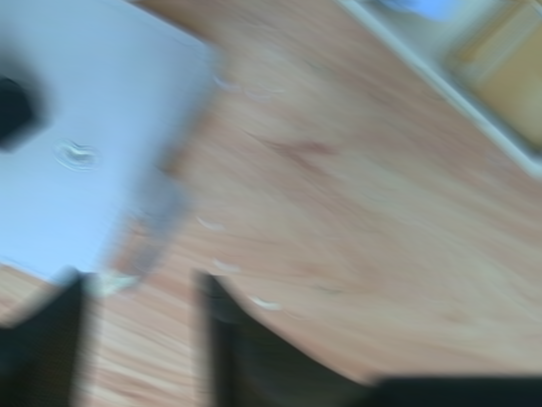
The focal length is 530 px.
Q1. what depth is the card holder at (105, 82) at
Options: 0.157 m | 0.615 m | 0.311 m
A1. 0.157 m

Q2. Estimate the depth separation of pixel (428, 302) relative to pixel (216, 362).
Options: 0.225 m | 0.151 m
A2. 0.151 m

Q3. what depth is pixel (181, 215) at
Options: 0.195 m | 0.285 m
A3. 0.195 m

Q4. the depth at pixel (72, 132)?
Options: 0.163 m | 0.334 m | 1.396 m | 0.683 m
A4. 0.163 m

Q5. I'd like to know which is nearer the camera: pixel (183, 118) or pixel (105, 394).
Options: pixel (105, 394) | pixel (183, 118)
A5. pixel (183, 118)

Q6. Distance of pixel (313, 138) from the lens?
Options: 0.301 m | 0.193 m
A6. 0.193 m

